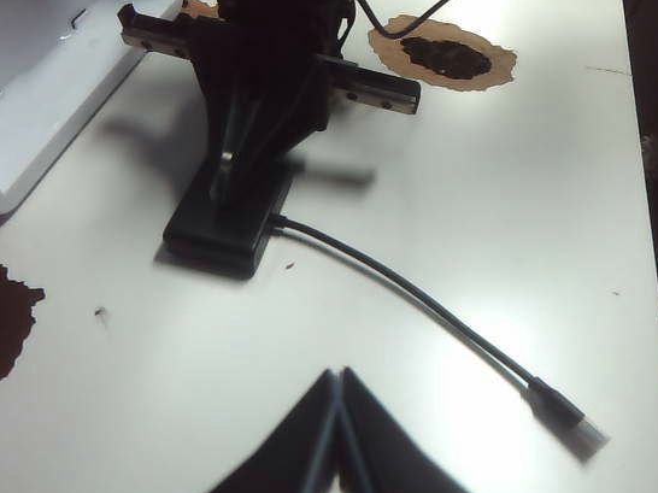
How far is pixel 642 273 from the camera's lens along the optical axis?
0.298 metres

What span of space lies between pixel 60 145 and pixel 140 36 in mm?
85

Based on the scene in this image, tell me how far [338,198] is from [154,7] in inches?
8.32

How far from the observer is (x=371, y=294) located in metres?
0.289

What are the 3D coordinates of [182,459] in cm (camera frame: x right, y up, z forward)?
(-6.5, -9.5, 24.4)

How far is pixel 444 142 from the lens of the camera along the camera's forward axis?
0.352m

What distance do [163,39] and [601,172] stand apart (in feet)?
0.904

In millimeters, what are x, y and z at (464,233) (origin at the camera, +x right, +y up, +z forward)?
(78, 8, 312)

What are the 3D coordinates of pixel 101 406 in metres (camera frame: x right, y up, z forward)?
(-0.106, -0.075, 0.257)

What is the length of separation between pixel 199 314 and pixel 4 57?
0.207 m

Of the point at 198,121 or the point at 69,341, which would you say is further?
the point at 198,121

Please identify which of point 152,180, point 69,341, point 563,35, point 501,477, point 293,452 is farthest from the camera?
point 563,35

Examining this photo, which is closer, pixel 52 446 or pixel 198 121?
pixel 52 446

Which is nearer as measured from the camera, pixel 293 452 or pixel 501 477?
pixel 293 452

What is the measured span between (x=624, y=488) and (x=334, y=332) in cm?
14.6

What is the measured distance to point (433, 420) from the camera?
0.826ft

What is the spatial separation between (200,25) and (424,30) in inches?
7.81

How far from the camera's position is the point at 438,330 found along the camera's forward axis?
0.907 feet

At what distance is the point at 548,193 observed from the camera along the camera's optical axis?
330 millimetres

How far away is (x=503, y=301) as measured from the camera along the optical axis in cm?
28.7

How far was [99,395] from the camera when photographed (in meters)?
0.260

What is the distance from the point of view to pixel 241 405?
25.7 centimetres

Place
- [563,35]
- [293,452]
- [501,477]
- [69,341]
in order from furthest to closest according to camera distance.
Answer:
[563,35], [69,341], [501,477], [293,452]
